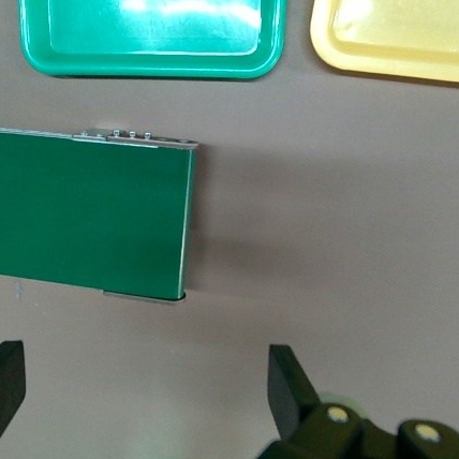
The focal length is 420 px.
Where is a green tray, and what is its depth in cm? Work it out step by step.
Position in the image: (108, 9)
Edge pixels: (19, 11), (284, 11)
Span in the image = 284 - 19 = 265 px
Real span ≈ 25.2 cm
Depth = focal length * real span / span in the image = 420 * 25.2 / 265 = 39.9 cm
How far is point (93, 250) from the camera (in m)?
0.41
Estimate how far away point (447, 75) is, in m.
0.36
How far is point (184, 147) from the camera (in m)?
0.37
